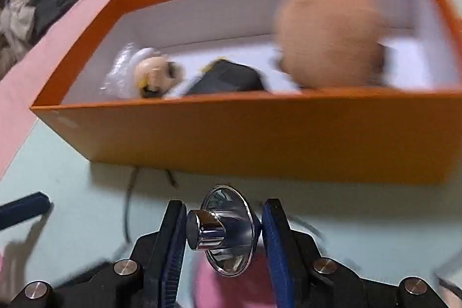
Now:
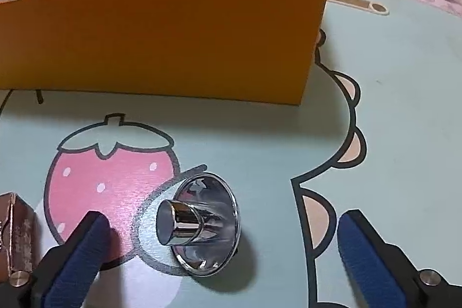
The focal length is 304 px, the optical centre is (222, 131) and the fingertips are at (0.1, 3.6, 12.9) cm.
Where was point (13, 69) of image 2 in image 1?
[137, 152]
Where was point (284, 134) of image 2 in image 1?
[425, 220]
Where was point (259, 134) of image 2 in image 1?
[404, 223]
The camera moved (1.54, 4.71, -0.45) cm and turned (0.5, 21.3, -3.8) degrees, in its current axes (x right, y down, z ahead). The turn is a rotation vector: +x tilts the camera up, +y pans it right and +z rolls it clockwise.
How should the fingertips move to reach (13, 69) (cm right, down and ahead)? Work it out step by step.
Same point in image 1: (137, 152)
Lens distortion: too large to triangulate
Estimated depth ≈ 15.0 cm
Right of the camera ≈ -12.7 cm
Down from the camera ≈ -3.8 cm
Offset = (right, down, depth) - fingertips = (-12.7, -3.8, 15.0) - (0.1, 3.6, 12.9) = (-12.8, -7.4, 2.1) cm
Between the fingers? no
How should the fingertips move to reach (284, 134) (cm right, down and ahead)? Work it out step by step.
Same point in image 1: (425, 220)
Lens distortion: too large to triangulate
Estimated depth ≈ 14.5 cm
Right of the camera = (x - centre x) × depth / focal length = (284 - 222) × 14.5 / 304 = 3.0 cm
Down from the camera = (y - centre y) × depth / focal length = (134 - 131) × 14.5 / 304 = 0.1 cm
Offset = (right, down, depth) - fingertips = (3.0, 0.1, 14.5) - (0.1, 3.6, 12.9) = (2.9, -3.5, 1.6) cm
Between the fingers? no
